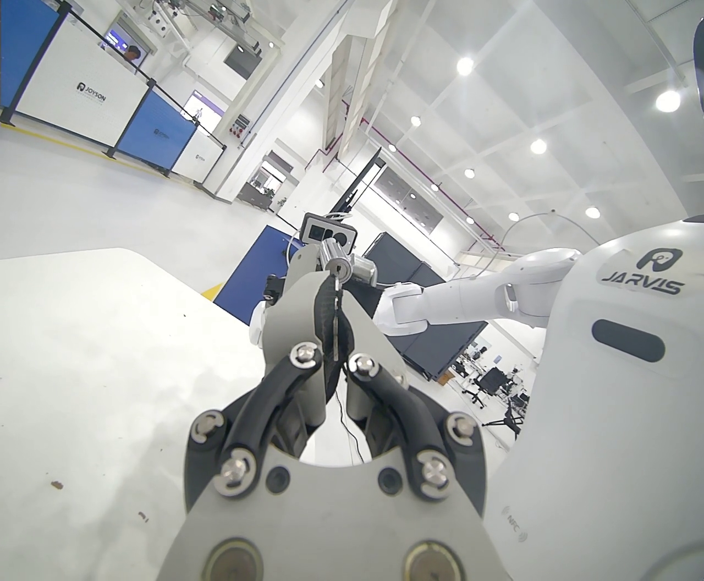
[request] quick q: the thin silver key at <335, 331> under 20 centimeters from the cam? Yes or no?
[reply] Yes.
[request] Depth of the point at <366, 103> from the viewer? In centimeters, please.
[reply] Its depth is about 588.8 centimeters.
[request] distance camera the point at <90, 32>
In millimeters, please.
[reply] It's roughly 2128 millimeters from the lens.
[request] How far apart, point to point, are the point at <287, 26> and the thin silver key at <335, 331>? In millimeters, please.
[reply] Roughly 6411 millimeters.
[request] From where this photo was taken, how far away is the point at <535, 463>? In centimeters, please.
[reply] About 27.7 centimeters from the camera.
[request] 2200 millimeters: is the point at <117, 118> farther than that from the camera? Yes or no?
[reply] Yes.
